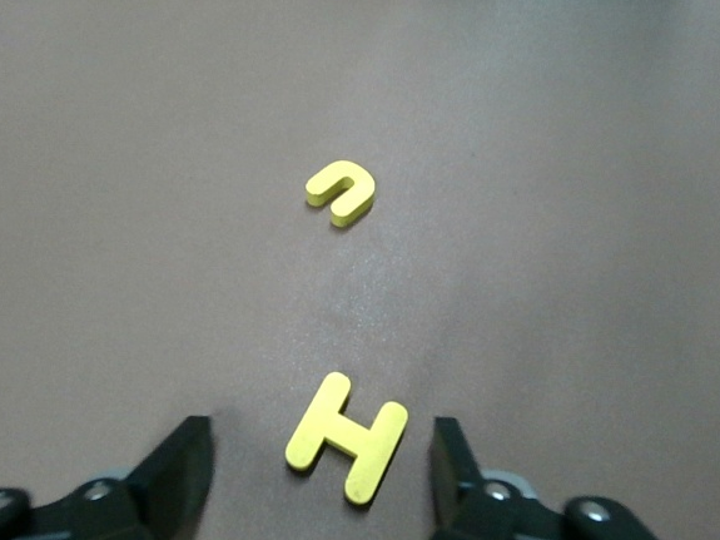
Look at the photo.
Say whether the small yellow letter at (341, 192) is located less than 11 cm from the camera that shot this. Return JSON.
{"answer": false}
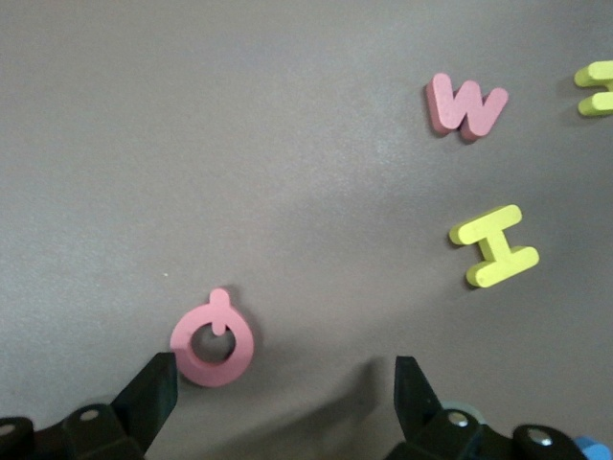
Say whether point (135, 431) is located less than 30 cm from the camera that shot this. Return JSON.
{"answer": true}
